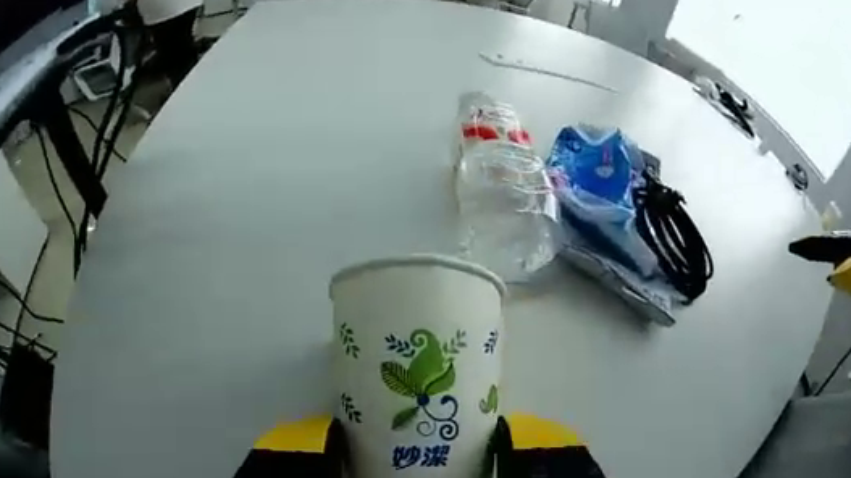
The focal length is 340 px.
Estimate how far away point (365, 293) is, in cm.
9.9
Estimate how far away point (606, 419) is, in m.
0.155
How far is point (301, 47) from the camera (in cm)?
40.1
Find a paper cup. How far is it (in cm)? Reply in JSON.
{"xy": [417, 320], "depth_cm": 9.4}
